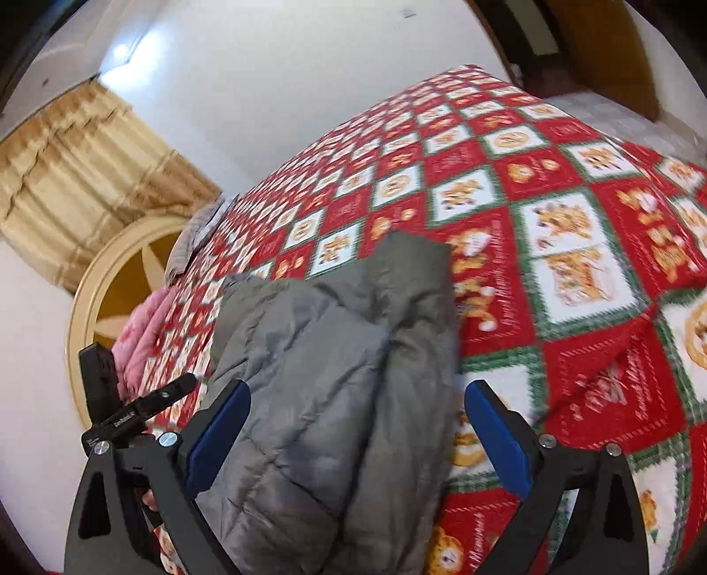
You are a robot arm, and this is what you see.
[request] please estimate depth for point <401, 386>
[reply] roughly 15.2 cm
[request] Need depth of point <132, 251> from the camera.
[reply] roughly 126.9 cm
[request] Camera-to-point <383, 222> range?
[reply] roughly 34.2 cm
[request] Point <382, 118> further away than point <363, 377>?
[reply] yes
[request] What is the Euclidean distance between point <382, 118> and point <425, 97>?
[reply] roughly 16.1 cm
[request] how far point <401, 386> from point <383, 222>
[reply] roughly 24.4 cm
